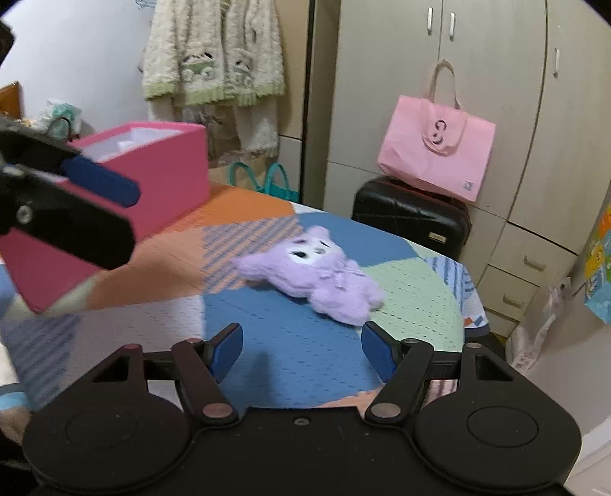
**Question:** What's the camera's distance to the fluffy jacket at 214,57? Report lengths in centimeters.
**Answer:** Around 75.0 centimeters.

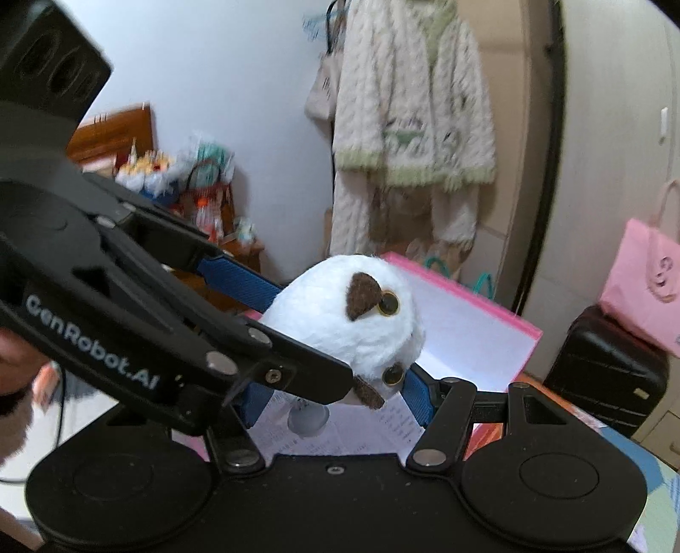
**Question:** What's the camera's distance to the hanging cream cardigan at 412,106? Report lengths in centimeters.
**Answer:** Around 73.2 centimeters.

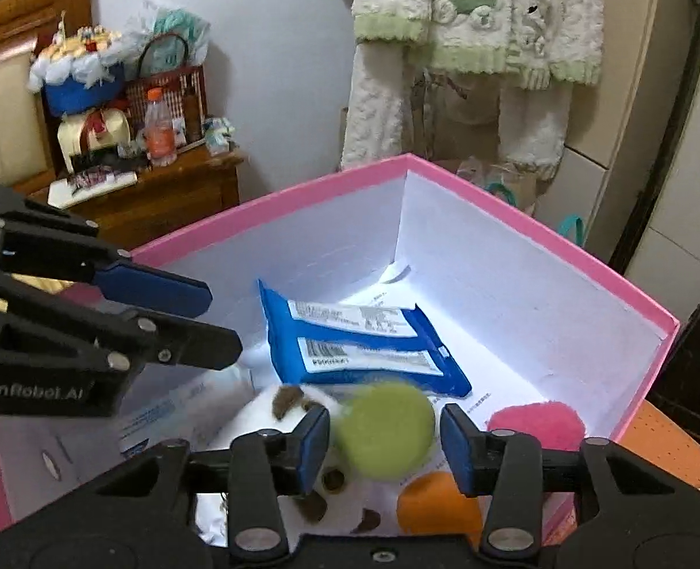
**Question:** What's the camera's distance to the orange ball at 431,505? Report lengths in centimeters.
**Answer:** Around 17.6 centimeters.

